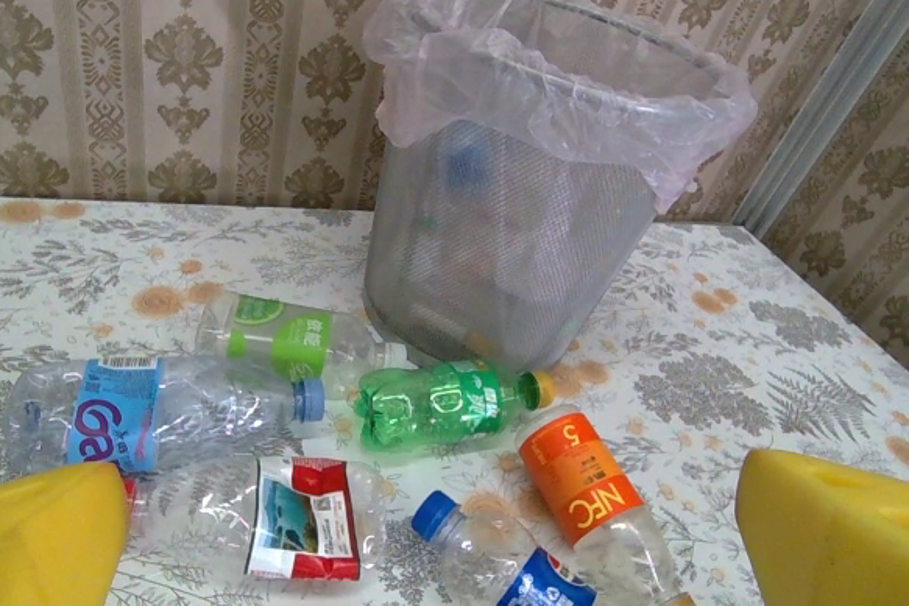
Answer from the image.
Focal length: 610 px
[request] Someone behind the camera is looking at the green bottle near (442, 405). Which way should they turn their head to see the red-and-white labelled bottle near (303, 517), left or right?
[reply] Left
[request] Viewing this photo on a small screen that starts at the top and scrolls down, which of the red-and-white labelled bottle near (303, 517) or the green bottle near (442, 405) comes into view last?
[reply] The red-and-white labelled bottle
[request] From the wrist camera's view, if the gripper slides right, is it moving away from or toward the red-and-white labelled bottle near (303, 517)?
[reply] Away from
